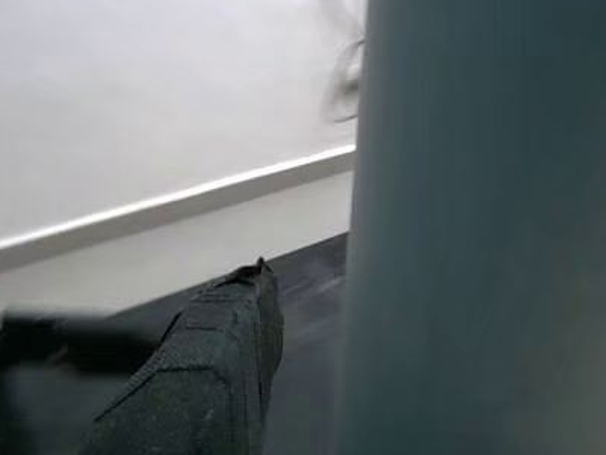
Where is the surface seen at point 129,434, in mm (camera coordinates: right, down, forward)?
(-17, 21, 64)

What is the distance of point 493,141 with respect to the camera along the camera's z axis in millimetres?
48

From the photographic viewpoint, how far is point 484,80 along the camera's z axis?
4.8 cm

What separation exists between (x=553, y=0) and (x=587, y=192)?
15mm

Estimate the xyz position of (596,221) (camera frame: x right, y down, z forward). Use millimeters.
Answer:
(24, 0, 48)

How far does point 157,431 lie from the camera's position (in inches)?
2.53

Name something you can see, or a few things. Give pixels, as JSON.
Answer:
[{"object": "leg", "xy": [525, 242]}]

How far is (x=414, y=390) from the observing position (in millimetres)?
59

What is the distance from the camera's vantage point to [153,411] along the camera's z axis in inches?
2.62

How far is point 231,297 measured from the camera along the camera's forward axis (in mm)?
89

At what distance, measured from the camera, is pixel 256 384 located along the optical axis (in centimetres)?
8.4

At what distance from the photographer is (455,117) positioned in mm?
50

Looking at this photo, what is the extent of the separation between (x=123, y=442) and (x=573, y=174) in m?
0.050
